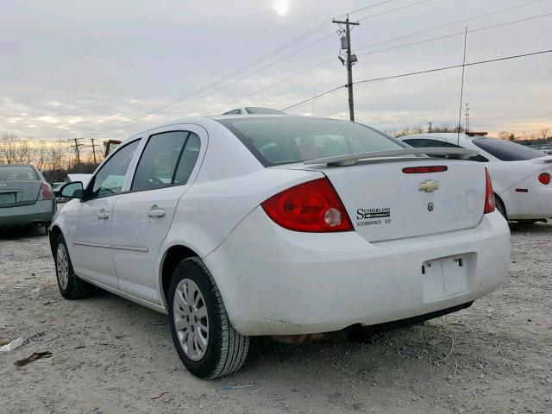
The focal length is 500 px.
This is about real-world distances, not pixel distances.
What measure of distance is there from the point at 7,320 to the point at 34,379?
156cm

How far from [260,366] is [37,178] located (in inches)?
345

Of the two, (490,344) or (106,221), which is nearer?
(490,344)

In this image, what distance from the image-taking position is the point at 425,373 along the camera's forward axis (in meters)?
2.84

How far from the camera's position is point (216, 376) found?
280cm

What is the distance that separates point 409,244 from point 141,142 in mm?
2253

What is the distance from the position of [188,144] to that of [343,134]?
3.44ft

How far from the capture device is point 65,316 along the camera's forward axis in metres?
4.36

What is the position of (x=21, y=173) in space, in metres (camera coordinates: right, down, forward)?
(-5.19, -0.68, 10.15)

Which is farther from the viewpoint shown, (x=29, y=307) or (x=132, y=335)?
(x=29, y=307)

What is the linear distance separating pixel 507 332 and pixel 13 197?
9036 millimetres

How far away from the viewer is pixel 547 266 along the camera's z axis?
5152 millimetres

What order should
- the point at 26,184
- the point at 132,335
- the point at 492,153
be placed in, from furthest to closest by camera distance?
the point at 26,184 → the point at 492,153 → the point at 132,335

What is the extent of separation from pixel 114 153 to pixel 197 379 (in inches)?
88.0

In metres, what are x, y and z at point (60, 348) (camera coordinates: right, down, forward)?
(-1.54, 1.01, 3.56)

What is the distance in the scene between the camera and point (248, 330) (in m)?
2.52

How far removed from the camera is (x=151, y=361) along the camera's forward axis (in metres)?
3.24

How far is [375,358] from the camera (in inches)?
122

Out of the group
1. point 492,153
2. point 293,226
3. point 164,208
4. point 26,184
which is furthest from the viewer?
point 26,184

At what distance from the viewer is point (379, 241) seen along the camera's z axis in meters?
2.45

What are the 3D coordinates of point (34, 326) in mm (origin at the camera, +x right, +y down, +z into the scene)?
(-1999, 987, 4105)

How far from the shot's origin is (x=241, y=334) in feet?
8.65

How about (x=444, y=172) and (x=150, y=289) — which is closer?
(x=444, y=172)
